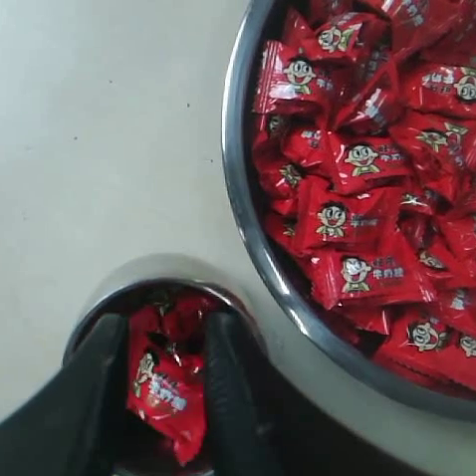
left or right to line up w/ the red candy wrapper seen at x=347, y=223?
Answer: right
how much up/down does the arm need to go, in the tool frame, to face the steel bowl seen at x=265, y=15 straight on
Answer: up by 0.079 m
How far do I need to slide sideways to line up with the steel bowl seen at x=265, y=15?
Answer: right by 0.040 m
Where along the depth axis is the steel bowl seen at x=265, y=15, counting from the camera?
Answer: 0.199 m
